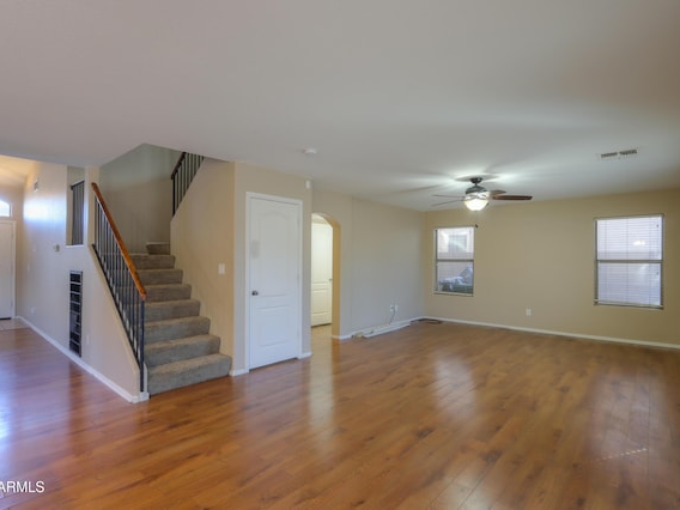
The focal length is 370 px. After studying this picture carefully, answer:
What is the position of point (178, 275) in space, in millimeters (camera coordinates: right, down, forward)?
(-2205, 286, 5101)

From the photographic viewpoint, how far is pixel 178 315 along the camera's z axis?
465cm

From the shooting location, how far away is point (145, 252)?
6.12 m

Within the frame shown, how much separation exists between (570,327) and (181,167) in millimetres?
7293

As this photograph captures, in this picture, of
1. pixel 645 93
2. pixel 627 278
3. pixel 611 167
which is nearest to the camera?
pixel 645 93

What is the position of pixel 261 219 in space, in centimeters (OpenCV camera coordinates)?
(-98, -45, 467)

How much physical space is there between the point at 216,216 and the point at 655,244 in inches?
267

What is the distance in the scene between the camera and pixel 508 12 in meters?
1.69

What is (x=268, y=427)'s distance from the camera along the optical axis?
3.05m

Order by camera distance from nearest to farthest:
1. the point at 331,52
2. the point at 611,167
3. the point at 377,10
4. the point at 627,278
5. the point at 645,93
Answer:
the point at 377,10 < the point at 331,52 < the point at 645,93 < the point at 611,167 < the point at 627,278

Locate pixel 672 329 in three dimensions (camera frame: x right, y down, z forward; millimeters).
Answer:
(5197, 1169, 5766)

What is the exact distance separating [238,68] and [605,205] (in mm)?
6586

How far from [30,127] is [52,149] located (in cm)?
69

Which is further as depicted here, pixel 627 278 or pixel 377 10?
pixel 627 278

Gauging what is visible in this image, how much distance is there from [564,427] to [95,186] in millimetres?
5525

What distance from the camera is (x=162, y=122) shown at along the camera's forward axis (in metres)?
3.10

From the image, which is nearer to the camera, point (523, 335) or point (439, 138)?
point (439, 138)

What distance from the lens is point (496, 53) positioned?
202 cm

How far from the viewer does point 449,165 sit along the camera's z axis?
14.6 ft

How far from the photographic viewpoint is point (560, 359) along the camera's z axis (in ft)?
16.8

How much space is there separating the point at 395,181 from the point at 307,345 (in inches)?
105

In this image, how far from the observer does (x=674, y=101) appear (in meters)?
2.61
